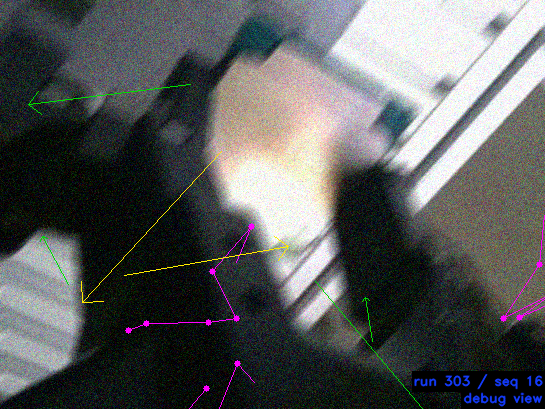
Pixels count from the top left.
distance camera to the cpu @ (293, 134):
141 millimetres
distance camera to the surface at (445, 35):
317 millimetres
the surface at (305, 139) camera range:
141 millimetres
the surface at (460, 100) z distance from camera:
338 millimetres
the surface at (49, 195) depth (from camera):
103 millimetres
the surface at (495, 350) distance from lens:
96 millimetres
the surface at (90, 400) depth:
67 millimetres
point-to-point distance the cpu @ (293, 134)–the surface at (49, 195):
56 millimetres
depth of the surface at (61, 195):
104 millimetres
